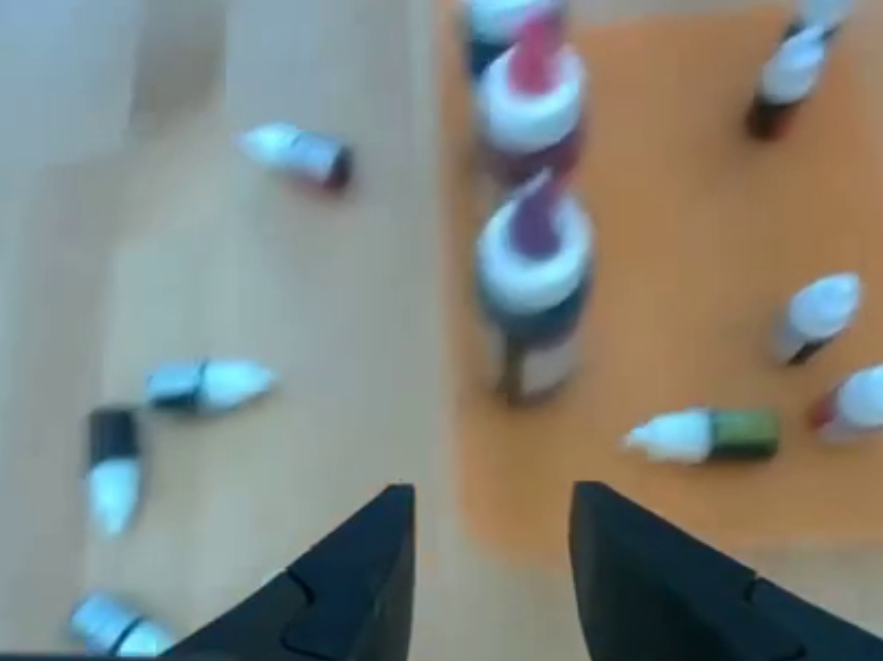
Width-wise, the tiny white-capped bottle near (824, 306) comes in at 18 millimeters.
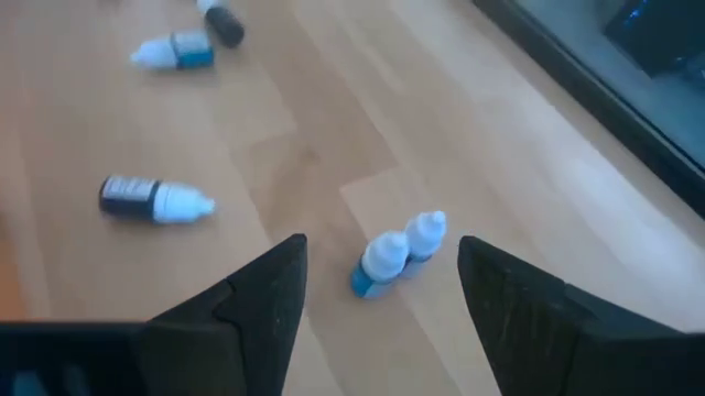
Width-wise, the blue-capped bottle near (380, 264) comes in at 18 millimeters.
